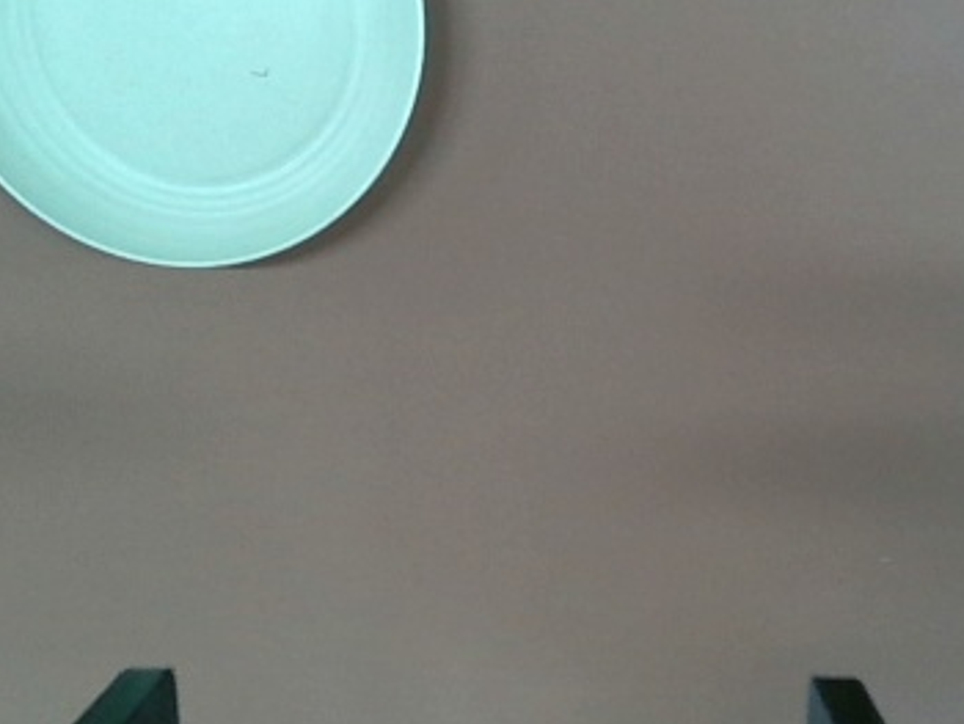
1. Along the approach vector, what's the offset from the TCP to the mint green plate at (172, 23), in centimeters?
35.5 cm
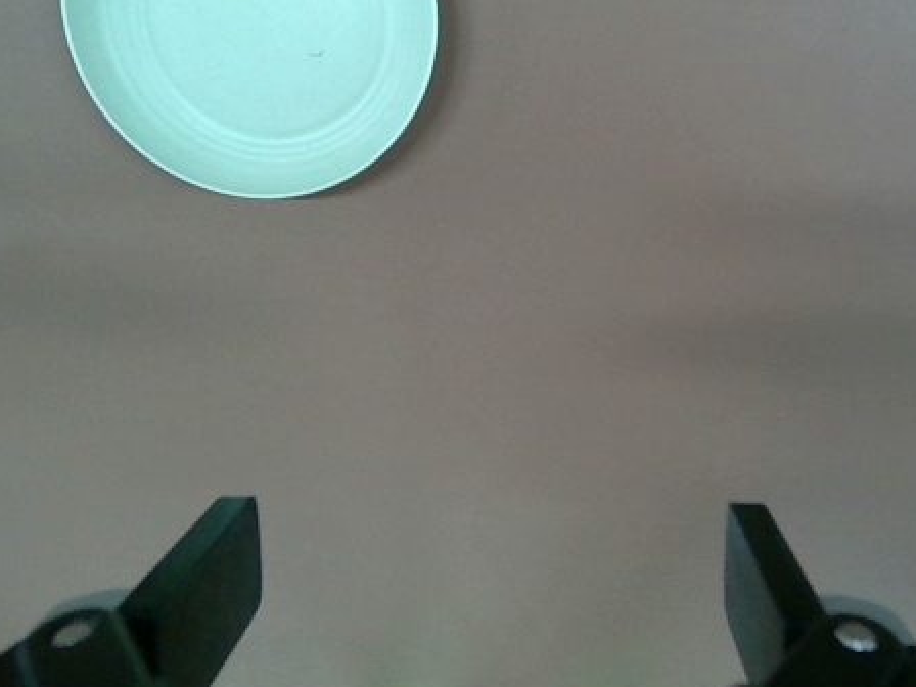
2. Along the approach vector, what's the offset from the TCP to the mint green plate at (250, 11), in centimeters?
35.4 cm
